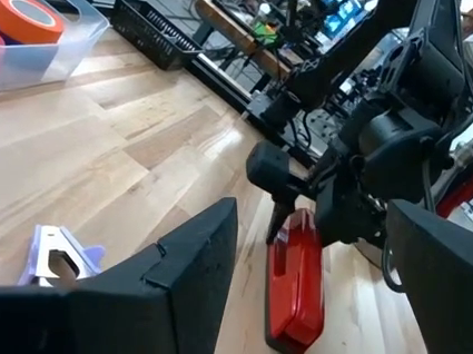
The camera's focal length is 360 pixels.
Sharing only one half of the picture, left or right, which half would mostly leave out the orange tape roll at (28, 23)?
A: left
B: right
B
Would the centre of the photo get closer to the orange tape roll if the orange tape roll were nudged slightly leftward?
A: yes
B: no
B
